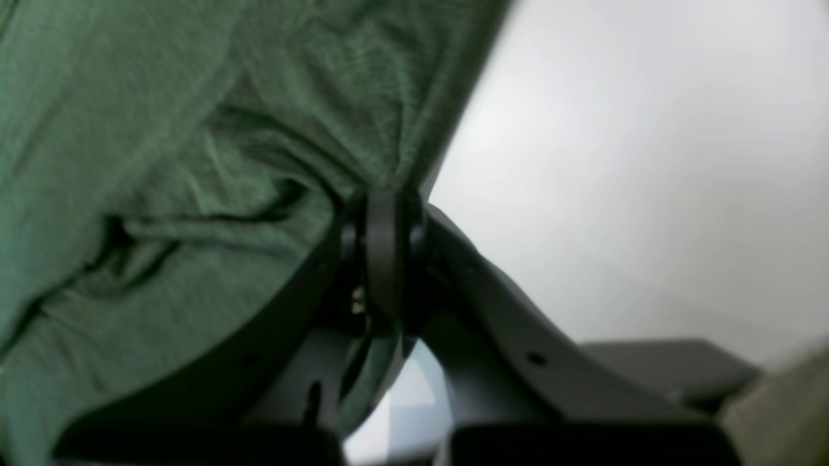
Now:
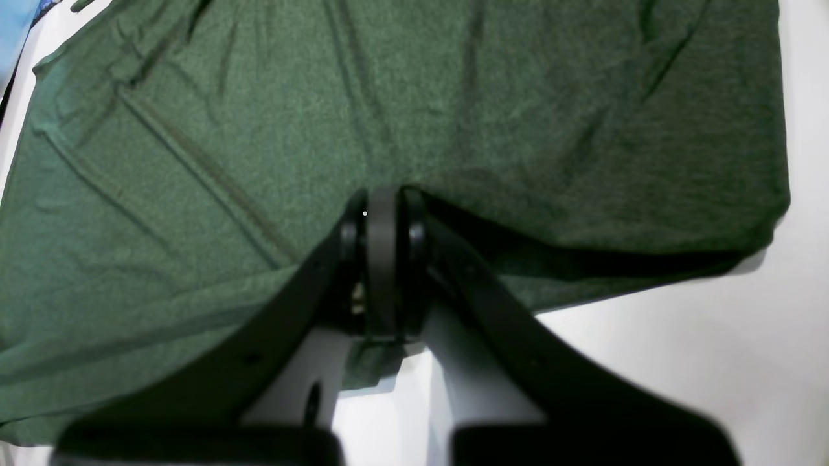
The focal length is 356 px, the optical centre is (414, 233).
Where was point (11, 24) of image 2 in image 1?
out of view
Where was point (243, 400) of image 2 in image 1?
on the gripper
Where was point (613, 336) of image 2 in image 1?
[527, 27]
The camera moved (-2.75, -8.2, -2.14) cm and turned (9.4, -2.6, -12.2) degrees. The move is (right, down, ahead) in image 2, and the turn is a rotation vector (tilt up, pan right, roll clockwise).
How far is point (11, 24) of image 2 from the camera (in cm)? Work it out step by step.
Same point in image 1: out of view, so can't triangulate
Estimated depth ~ 49.9 cm
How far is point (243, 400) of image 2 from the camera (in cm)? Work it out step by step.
Same point in image 1: it moves with the camera, so can't triangulate
Estimated depth ~ 4.9 cm
